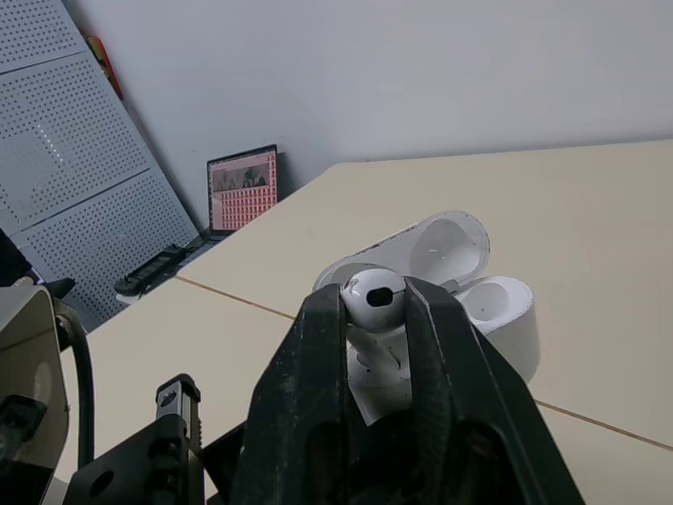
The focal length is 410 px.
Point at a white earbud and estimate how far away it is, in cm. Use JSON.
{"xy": [372, 296], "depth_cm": 9.5}
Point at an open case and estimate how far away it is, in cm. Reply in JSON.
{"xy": [494, 316], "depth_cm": 10.9}
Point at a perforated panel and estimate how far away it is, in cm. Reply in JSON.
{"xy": [63, 158], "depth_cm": 110.2}
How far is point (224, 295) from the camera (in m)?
0.519
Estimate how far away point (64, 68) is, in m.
1.091
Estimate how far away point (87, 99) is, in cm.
113.0
